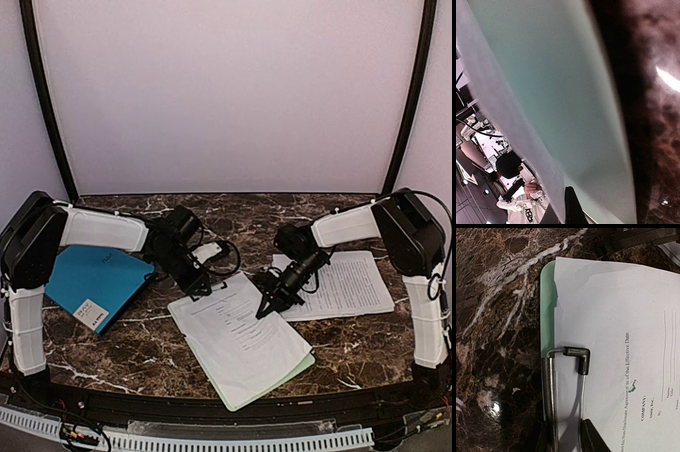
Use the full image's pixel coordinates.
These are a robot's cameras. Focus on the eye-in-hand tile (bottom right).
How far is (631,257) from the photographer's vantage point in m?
0.12

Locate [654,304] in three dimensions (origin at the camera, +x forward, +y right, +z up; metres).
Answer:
(0.105, 0.063, 0.025)

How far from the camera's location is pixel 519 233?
0.10m

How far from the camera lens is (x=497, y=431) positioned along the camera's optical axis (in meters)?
0.09

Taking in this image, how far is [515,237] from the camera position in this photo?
100 millimetres

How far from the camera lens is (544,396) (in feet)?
0.30

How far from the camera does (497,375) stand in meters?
0.09

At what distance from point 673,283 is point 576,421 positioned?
127 mm

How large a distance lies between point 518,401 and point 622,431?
75 millimetres

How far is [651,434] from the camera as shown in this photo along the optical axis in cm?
10.2

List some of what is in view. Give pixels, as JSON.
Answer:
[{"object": "wire clip", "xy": [570, 354]}]

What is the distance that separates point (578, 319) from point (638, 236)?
65mm

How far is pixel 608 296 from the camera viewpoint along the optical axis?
3.94 inches

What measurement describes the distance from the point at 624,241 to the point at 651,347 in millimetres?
72

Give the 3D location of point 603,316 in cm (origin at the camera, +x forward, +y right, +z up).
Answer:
(9.9, 2.2, 1.5)
